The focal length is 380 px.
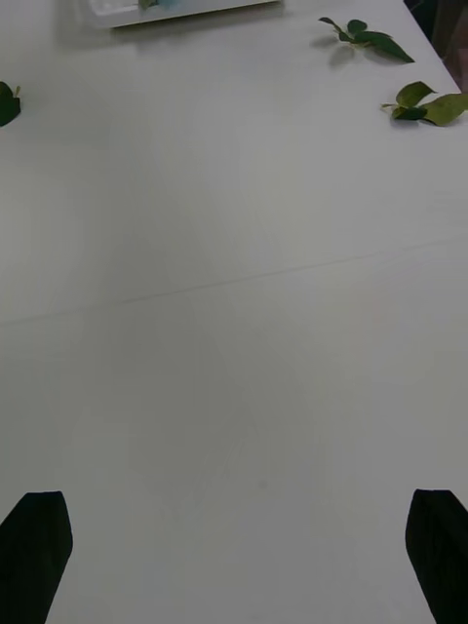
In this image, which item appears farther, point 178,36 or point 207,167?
point 178,36

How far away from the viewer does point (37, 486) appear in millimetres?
364

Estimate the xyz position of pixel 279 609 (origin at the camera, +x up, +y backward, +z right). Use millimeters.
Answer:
(-247, -316, 42)

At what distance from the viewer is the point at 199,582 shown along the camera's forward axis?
32.6cm

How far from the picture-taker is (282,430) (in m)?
0.37

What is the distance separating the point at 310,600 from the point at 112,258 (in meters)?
0.40

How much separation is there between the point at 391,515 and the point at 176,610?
7.98 inches

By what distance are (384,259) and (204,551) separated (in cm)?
35.6

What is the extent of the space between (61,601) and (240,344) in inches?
10.95

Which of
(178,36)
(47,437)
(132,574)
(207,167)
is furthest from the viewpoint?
(178,36)

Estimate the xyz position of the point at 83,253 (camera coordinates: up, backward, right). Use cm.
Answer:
(7.4, -46.9, -17.9)

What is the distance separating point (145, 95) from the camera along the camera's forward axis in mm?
578

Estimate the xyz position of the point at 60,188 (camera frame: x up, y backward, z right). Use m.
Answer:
(0.168, -0.513, -0.226)

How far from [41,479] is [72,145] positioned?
44.0cm

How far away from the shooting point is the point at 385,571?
32.3 centimetres

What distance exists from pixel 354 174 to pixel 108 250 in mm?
328

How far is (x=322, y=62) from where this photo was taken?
588 millimetres

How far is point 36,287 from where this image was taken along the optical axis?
1.486ft

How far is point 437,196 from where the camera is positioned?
47.6cm

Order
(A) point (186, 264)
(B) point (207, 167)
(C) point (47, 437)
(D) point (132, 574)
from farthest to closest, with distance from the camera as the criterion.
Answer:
(B) point (207, 167) → (A) point (186, 264) → (C) point (47, 437) → (D) point (132, 574)

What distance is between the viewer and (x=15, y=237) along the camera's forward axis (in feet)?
1.59

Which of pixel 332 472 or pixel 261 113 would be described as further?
pixel 261 113

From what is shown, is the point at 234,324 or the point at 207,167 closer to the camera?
the point at 234,324
